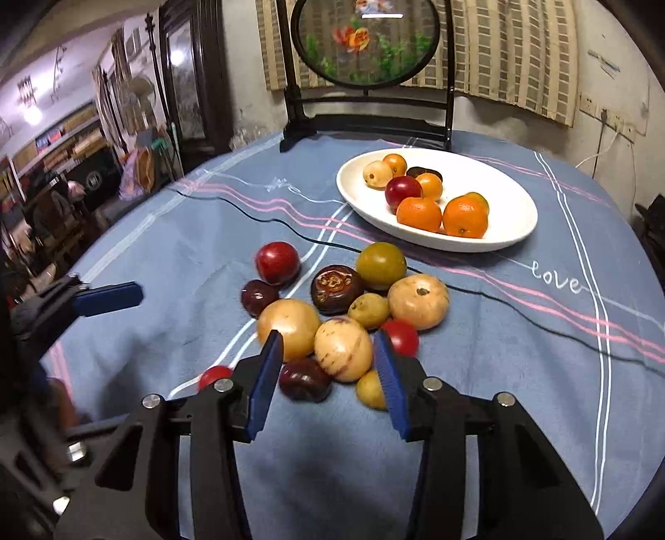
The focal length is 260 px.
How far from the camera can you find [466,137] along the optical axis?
1.601ft

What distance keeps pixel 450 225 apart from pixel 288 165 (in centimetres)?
32.0

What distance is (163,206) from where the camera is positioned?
36.9 cm

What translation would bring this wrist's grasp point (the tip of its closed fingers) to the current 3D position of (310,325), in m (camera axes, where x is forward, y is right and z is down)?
(0.035, -0.014, -0.001)

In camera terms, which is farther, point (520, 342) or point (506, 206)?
point (506, 206)

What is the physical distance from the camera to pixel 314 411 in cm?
14.3

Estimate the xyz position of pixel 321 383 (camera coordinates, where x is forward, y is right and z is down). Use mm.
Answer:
(140, -5, 66)

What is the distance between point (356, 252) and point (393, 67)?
0.402 metres

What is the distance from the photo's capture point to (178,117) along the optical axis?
4.409 ft

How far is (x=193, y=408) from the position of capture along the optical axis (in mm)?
62

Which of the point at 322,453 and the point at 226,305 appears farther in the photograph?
the point at 226,305

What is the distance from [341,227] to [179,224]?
0.779ft

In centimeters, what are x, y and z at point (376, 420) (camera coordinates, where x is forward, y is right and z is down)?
(13.4, 2.9, 9.0)

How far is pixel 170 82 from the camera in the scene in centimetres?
115.3

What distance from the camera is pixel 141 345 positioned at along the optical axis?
7.07 inches

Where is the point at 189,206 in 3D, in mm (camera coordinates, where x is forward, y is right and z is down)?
(353, -223, -103)

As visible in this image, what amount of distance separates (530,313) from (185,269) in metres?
0.341

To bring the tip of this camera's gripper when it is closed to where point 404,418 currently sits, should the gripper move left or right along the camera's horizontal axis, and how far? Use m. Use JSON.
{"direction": "right", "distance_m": 0.022}

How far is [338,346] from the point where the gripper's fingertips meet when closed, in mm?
14

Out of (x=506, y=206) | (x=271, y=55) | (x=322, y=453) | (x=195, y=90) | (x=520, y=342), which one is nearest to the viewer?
(x=322, y=453)

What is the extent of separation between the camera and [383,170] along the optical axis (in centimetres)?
30.3

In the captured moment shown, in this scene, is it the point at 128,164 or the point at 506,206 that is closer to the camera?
the point at 506,206

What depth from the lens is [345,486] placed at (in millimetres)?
104

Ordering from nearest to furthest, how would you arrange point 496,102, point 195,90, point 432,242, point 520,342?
point 520,342 → point 432,242 → point 496,102 → point 195,90

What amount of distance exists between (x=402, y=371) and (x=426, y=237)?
14.3cm

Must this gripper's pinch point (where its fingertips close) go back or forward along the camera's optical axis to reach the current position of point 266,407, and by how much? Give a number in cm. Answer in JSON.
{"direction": "back", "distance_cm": 4.9}

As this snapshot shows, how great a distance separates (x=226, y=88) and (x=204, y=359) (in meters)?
1.692
